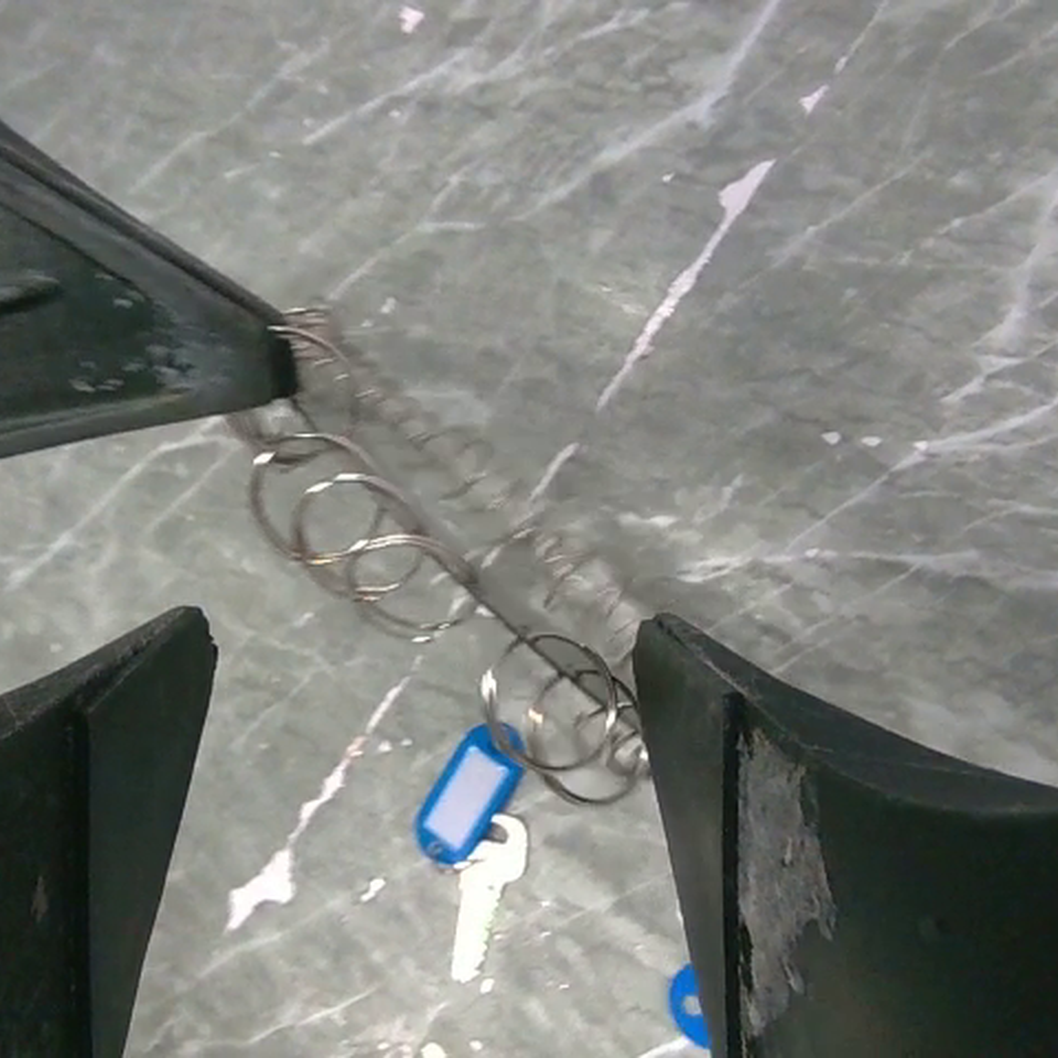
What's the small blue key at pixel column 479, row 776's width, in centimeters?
About 2.1cm
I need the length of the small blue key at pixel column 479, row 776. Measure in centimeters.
About 4.1cm
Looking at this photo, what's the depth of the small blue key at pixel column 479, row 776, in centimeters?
About 27.9cm
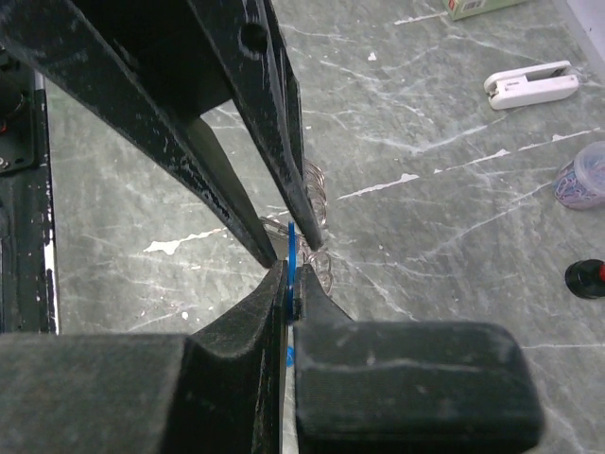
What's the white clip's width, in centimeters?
About 4.3cm
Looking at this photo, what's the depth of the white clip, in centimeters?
About 44.2cm
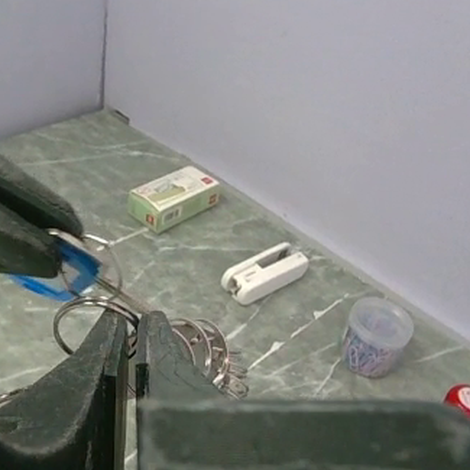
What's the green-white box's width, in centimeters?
About 6.0cm
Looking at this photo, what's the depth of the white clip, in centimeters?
About 61.6cm
